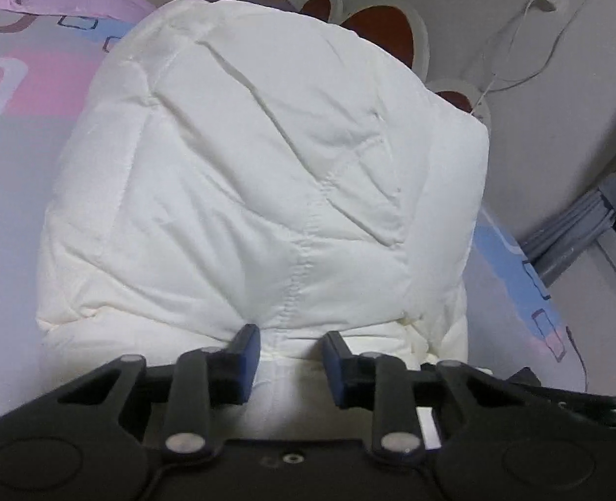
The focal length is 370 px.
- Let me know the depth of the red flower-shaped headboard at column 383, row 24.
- about 137.3 cm
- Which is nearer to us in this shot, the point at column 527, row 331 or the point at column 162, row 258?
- the point at column 162, row 258
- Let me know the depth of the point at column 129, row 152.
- about 12.3 cm
